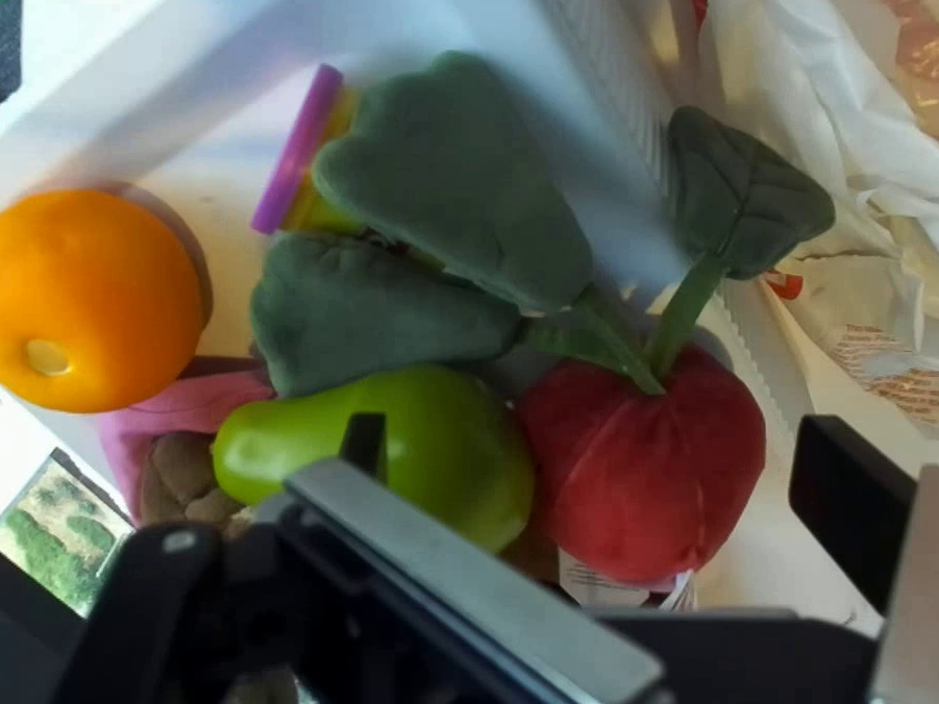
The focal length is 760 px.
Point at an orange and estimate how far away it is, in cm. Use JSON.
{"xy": [78, 301], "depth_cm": 22.9}
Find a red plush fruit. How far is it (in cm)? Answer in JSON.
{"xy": [643, 464], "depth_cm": 20.7}
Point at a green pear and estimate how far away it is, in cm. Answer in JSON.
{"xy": [404, 443], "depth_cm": 20.4}
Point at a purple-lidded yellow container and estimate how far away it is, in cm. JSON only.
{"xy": [305, 157], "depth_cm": 19.2}
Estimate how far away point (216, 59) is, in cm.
22.7
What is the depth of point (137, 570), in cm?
9.5
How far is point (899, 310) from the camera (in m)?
0.293
